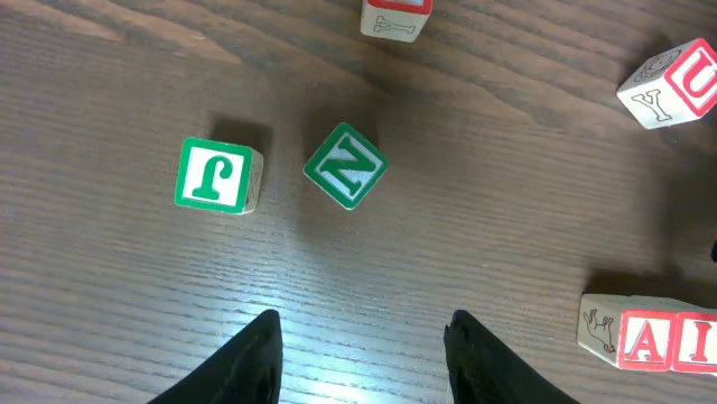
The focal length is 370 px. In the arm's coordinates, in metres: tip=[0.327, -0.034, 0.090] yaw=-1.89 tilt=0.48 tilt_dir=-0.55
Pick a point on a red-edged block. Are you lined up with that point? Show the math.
Red-edged block: at (696, 330)
Spot straight below the gripper: (337, 267)
Gap right in the picture ≈ 0.180 m
Gap up in the picture ≈ -0.027 m
Picture right, in the arm's axes = (cos(yaw), sin(yaw)) = (cos(-1.89), sin(-1.89)) = (-0.314, -0.949)
Picture up, in the arm's axes = (-sin(yaw), cos(yaw)) = (0.949, -0.314)
Move = gap right × picture right + gap up × picture up = 0.180 × (-0.314, -0.949) + (-0.027) × (0.949, -0.314) = (-0.082, -0.162) m
Goal = tip + move = (0.327, -0.034) + (-0.082, -0.162) = (0.245, -0.196) m
Distance to move = √((-0.082)² + (-0.162)²) = 0.182 m
Lined up (within 0.02 m)? 0.182 ≥ 0.02, so no
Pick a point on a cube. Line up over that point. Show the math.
Cube: at (668, 91)
Spot straight below the gripper: (337, 267)
Gap right in the picture ≈ 0.163 m
Gap up in the picture ≈ 0.093 m
Picture right, in the arm's axes = (cos(yaw), sin(yaw)) = (cos(-1.89), sin(-1.89)) = (-0.314, -0.949)
Picture up, in the arm's axes = (-sin(yaw), cos(yaw)) = (0.949, -0.314)
Move = gap right × picture right + gap up × picture up = 0.163 × (-0.314, -0.949) + 0.093 × (0.949, -0.314) = (0.037, -0.184) m
Goal = tip + move = (0.327, -0.034) + (0.037, -0.184) = (0.364, -0.218) m
Distance to move = √(0.037² + (-0.184)²) = 0.188 m
Lined up before moving (within 0.02 m)? 0.188 ≥ 0.02, so no
